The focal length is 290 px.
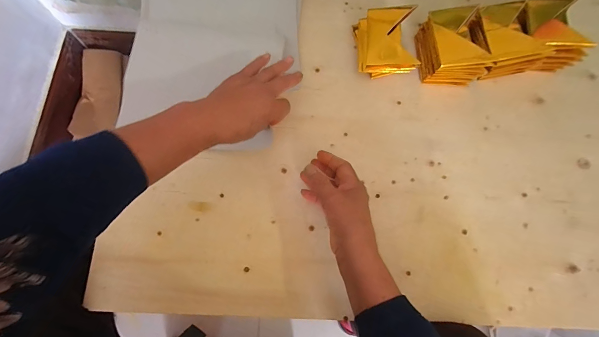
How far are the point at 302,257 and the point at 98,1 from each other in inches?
33.17

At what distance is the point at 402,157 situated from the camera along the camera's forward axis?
0.446m

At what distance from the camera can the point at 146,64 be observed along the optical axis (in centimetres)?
44.2

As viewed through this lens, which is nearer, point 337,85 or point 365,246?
point 365,246

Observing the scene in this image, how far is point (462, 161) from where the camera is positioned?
0.450 m

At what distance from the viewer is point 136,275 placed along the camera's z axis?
1.231ft

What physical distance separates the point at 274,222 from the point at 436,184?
245 mm

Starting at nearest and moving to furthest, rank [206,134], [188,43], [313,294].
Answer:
1. [206,134]
2. [313,294]
3. [188,43]

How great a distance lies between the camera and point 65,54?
79.1 cm

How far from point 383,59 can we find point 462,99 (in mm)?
146

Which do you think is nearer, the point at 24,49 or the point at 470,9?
the point at 470,9

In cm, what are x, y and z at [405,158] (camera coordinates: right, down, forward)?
(15.8, -1.5, 44.6)

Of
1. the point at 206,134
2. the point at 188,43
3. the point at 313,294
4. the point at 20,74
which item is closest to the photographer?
the point at 206,134

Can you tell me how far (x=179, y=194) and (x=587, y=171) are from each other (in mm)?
616

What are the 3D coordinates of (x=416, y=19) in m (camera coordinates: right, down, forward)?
(0.200, -0.257, 0.506)

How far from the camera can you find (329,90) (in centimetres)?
46.9

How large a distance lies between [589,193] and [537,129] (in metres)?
0.117

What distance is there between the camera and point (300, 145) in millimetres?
441

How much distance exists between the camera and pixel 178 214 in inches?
15.81

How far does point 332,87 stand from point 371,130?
9.2 cm

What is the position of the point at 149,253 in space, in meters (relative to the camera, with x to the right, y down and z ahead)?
(-0.204, 0.115, 0.383)

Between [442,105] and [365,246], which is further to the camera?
[442,105]

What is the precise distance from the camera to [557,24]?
46.8cm
